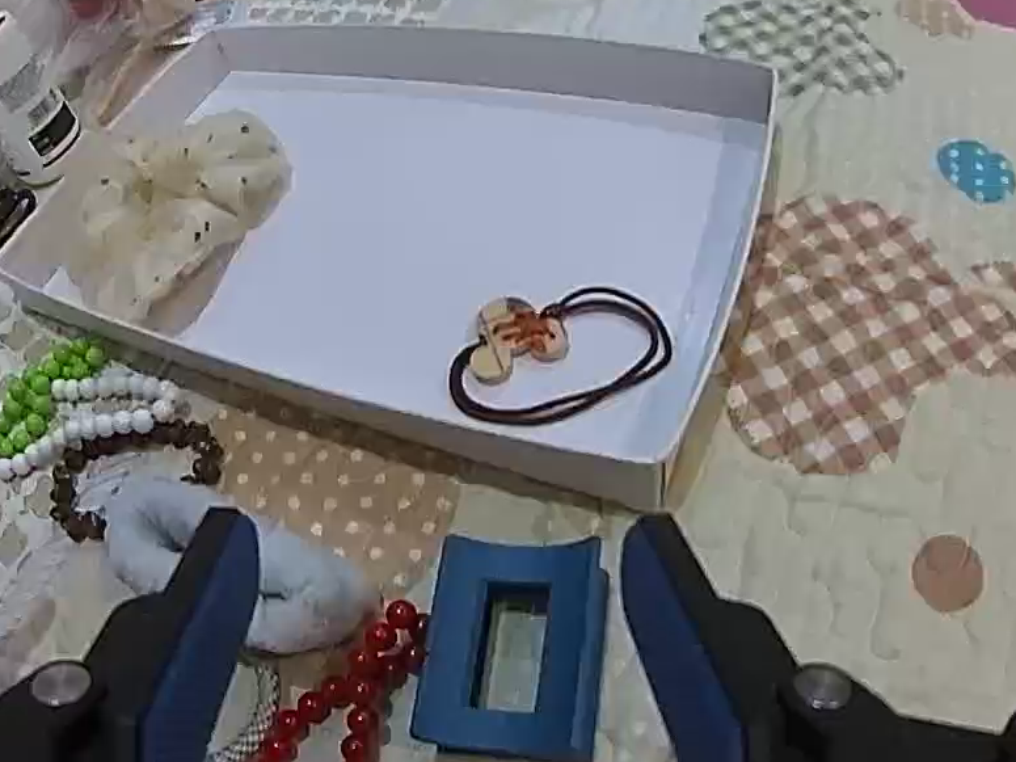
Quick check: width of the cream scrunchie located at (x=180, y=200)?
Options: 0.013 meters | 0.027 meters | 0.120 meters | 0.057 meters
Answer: 0.120 meters
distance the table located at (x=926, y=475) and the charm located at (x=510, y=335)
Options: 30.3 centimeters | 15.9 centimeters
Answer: 15.9 centimeters
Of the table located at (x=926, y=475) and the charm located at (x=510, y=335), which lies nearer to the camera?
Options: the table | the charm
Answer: the table
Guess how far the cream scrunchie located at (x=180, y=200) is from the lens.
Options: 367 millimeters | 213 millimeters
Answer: 367 millimeters
